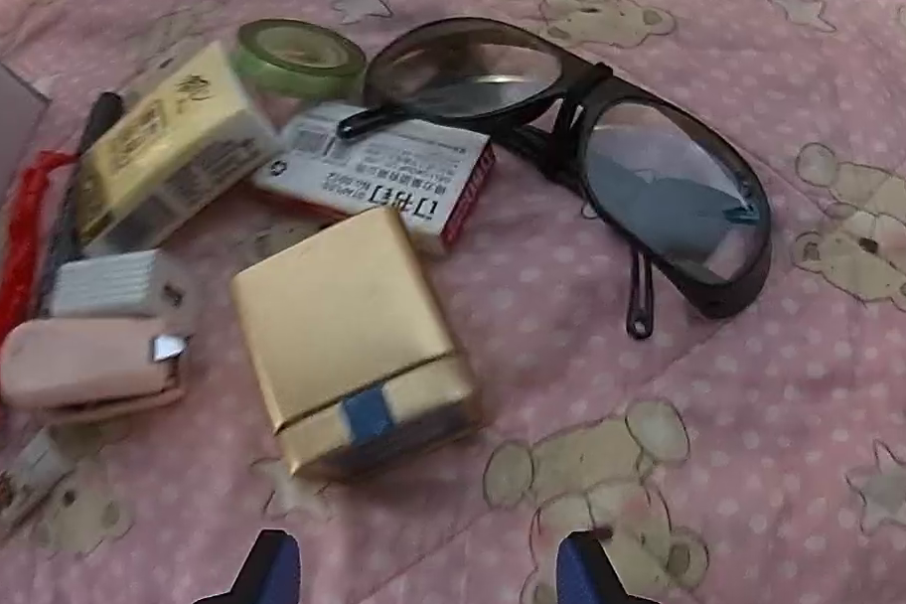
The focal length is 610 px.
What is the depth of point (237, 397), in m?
0.184
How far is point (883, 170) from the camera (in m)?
0.157
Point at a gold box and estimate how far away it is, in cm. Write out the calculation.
Pixel: (361, 371)
Endpoints: (259, 383), (441, 312)
Size in pixels = sqrt((441 - 259)**2 + (383 - 312)**2) = 195 px
Actual size ~ 4.5 cm
Distance from the camera = focal length * actual size / size in pixels = 610 * 4.5 / 195 = 14.1 cm
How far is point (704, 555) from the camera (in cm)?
14.6
